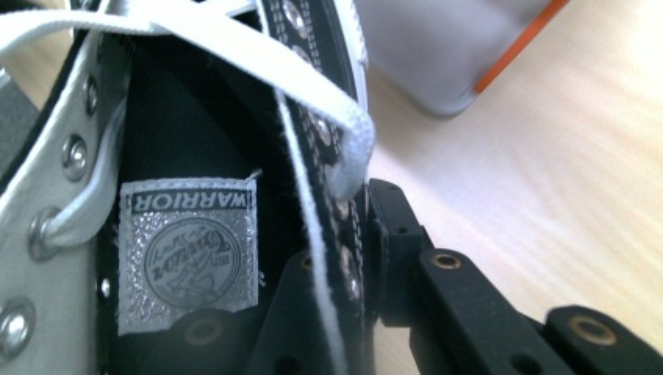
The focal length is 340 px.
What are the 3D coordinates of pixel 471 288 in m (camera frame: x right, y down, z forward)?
(0.027, 0.019, 0.065)

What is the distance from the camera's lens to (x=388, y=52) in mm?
272

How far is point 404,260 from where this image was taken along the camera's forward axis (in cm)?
8.1

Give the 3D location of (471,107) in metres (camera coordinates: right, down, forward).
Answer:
(0.112, -0.065, 0.269)

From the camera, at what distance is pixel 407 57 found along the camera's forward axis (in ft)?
0.89

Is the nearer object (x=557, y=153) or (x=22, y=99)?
(x=557, y=153)

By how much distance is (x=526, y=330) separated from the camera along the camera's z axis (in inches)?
2.13

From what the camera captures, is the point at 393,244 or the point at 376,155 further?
the point at 376,155

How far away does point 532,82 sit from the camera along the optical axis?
10.51 inches

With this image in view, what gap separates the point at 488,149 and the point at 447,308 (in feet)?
0.77

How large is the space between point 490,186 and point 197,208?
23.3 cm

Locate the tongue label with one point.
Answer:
[188,252]

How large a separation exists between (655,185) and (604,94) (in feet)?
0.25

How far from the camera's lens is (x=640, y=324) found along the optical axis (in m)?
0.24

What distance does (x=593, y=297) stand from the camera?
0.804 ft

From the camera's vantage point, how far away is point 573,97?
263 mm

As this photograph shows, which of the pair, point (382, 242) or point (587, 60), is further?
point (587, 60)

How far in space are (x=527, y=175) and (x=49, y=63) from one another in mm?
425
